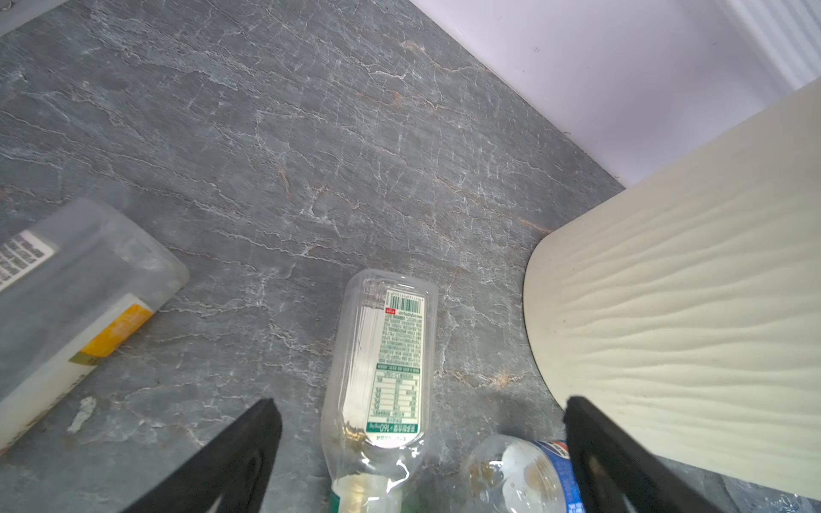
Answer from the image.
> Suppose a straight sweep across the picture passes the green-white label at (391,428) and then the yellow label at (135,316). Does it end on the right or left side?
Left.
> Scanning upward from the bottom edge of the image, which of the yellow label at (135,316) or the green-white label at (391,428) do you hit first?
The green-white label.
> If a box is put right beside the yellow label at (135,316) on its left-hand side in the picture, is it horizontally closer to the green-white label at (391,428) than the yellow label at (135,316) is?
No.
